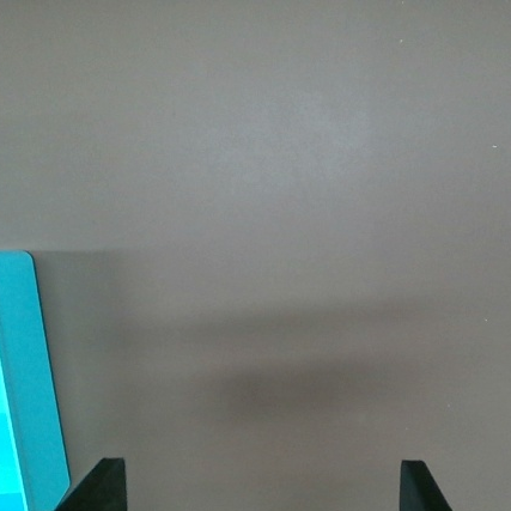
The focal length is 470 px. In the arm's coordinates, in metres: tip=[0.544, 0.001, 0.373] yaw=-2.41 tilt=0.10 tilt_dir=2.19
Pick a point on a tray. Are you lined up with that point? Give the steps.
Tray: pixel (34, 358)
Spot straight below the gripper: (289, 283)
Gap right in the picture ~ -0.286 m
Gap up in the picture ~ -0.073 m
Picture right, in the arm's axes = (cos(yaw), sin(yaw)) = (cos(-2.41), sin(-2.41)) = (-0.744, -0.668)
Picture up, in the arm's axes = (-sin(yaw), cos(yaw)) = (0.668, -0.744)
Move = gap right * picture right + gap up * picture up = -0.286 * (-0.744, -0.668) + (-0.073) * (0.668, -0.744) = (0.164, 0.245) m
New position = tip + move = (0.544, 0.001) + (0.164, 0.245) = (0.708, 0.246) m
Distance to move = sqrt(0.164**2 + 0.245**2) = 0.295 m
Lined up (within 0.02 m)? 0.295 >= 0.02, so no
